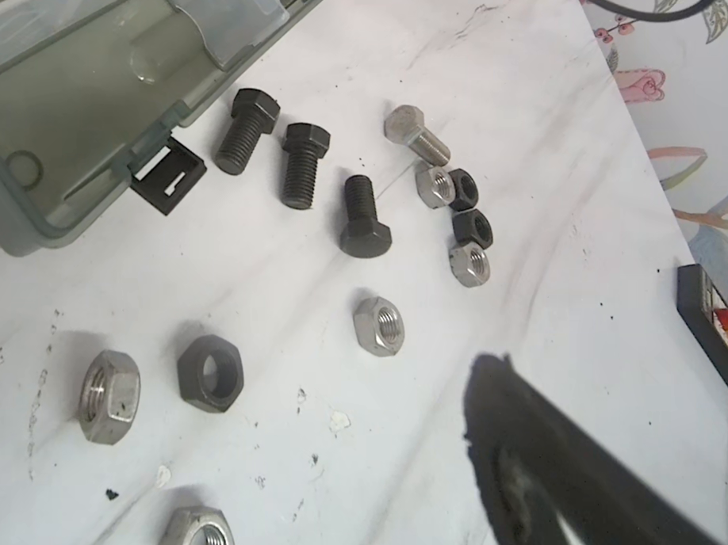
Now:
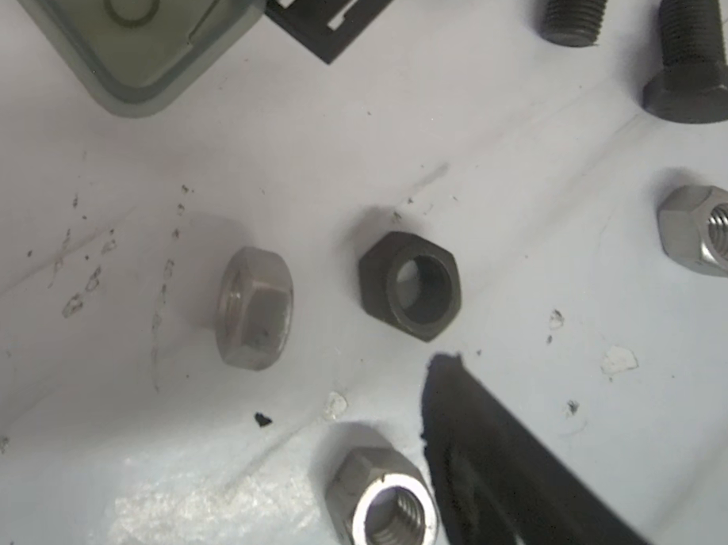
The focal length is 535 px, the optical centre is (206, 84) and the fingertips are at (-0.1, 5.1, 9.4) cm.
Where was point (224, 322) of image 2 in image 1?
[87, 411]
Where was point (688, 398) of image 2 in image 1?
[380, 444]
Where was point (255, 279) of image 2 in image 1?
[116, 370]
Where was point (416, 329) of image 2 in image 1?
[218, 406]
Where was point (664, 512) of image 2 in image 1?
[374, 530]
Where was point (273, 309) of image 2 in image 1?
[130, 389]
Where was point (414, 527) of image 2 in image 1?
out of view
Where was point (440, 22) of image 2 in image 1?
[225, 193]
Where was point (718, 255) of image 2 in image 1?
[385, 341]
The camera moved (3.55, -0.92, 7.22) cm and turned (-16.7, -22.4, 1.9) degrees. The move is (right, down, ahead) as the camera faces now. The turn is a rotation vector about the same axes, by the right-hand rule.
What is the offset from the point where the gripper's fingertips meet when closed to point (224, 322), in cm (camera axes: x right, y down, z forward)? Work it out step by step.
Match in image 1: (87, 411)
Lens distortion: small, but non-square pixels can throw off triangulation
Estimated depth ≈ 13.3 cm
Right of the camera ≈ 0.4 cm
Down from the camera ≈ 5.5 cm
Offset = (right, down, depth) - fingertips = (0.4, 5.5, 13.3) - (-0.1, 5.1, 9.4) = (0.5, 0.4, 3.9) cm
Would the fingertips close on that exact spot? no
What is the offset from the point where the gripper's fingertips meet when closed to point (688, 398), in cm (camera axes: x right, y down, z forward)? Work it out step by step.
Match in image 1: (380, 444)
Lens distortion: small, but non-square pixels can throw off triangulation
Estimated depth ≈ 16.9 cm
Right of the camera ≈ 15.3 cm
Down from the camera ≈ 9.3 cm
Offset = (right, down, depth) - fingertips = (15.3, 9.3, 16.9) - (-0.1, 5.1, 9.4) = (15.4, 4.2, 7.5) cm
Would the fingertips close on that exact spot? no
